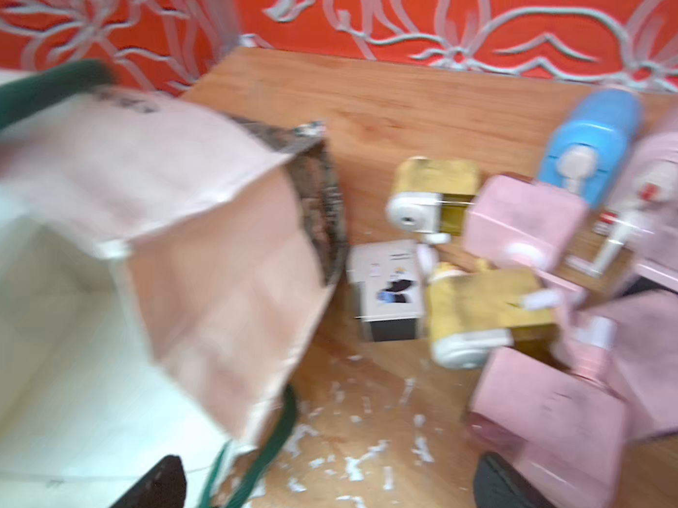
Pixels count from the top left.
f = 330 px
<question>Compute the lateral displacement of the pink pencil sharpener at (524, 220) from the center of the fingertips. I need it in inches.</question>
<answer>6.2 to the right</answer>
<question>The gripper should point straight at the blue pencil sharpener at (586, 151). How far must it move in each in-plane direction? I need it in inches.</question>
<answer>8.4 to the right / 2.4 up</answer>
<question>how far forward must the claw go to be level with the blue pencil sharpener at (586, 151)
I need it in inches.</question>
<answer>9.2</answer>
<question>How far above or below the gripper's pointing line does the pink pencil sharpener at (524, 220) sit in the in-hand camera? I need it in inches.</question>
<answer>0.5 up</answer>
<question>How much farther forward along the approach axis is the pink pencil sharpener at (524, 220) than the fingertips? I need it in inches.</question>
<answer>8.1</answer>
